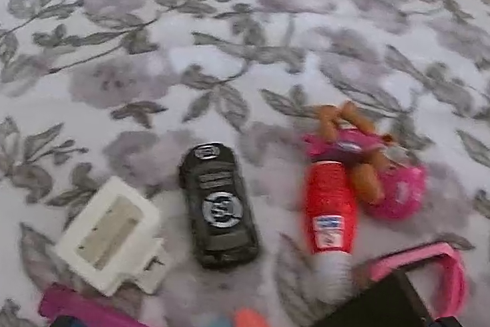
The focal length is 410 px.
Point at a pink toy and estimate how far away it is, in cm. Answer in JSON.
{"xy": [382, 172], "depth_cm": 20.7}
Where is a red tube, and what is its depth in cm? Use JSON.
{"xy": [327, 213], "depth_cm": 20.8}
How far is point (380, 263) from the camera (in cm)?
20.2
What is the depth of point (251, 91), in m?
0.26
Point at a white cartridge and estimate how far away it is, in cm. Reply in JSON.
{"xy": [113, 240], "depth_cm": 19.0}
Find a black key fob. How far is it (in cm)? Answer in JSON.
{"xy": [220, 206], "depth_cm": 19.8}
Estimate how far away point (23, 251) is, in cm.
20.7
